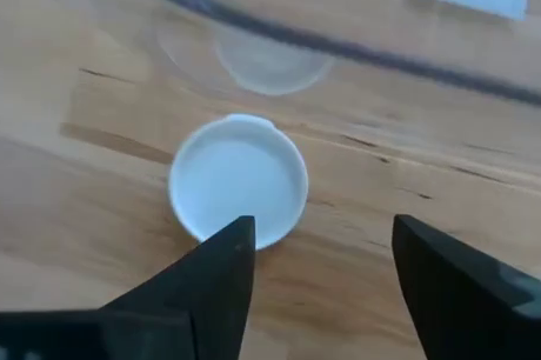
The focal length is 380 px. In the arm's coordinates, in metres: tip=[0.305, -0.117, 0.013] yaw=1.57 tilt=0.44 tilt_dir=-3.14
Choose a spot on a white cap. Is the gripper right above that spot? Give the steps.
White cap: pixel (236, 177)
Where the gripper would land: (325, 224)
Error right in the image ≈ -0.030 m
Error up in the image ≈ 0.015 m
Image right, in the arm's axes = (cos(yaw), sin(yaw)) = (cos(1.57), sin(1.57)) = (0.001, 1.000)
Image up, in the arm's axes = (-sin(yaw), cos(yaw)) = (-1.000, 0.001)
Move = error right × image right + error up × image up = -0.030 × (0.001, 1.000) + 0.015 × (-1.000, 0.001) = (-0.015, -0.030) m
Target = tip + move = (0.305, -0.117) + (-0.015, -0.030) = (0.290, -0.147) m
Distance to move = √((-0.015)² + (-0.030)²) = 0.034 m
Lined up (within 0.02 m)? 0.034 ≥ 0.02, so no
